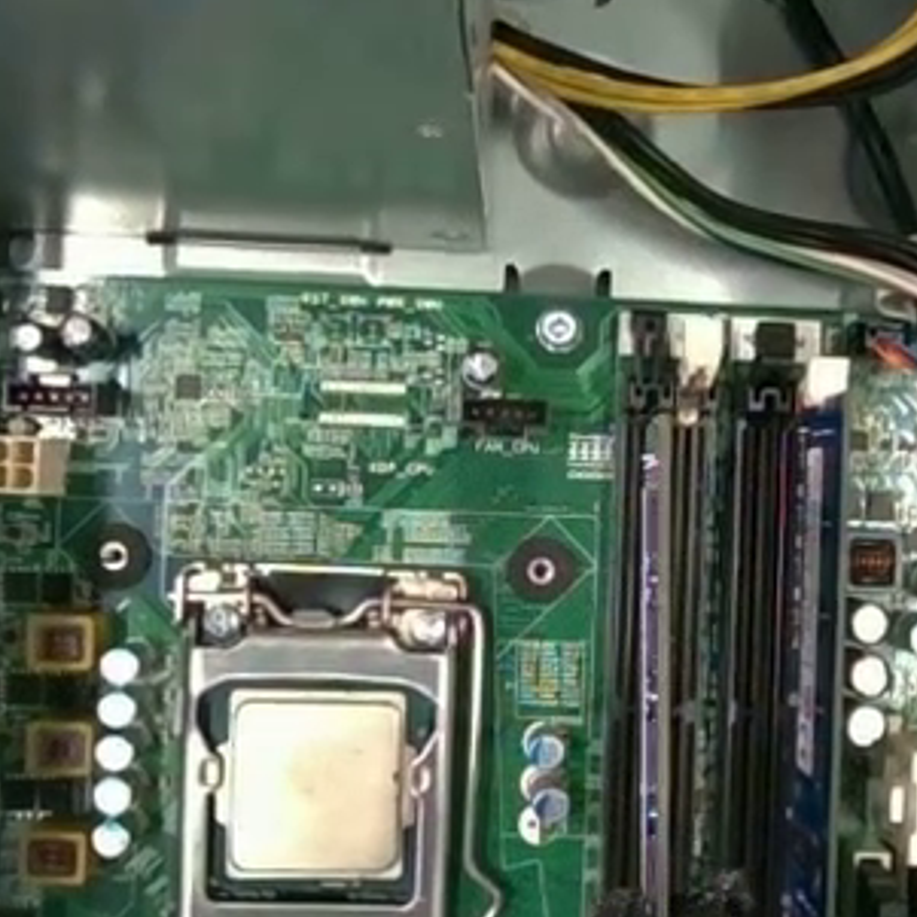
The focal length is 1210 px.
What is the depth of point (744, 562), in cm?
21.2
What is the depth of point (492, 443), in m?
0.219
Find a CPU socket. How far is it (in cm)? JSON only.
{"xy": [330, 674], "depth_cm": 21.0}
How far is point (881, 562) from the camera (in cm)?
21.6
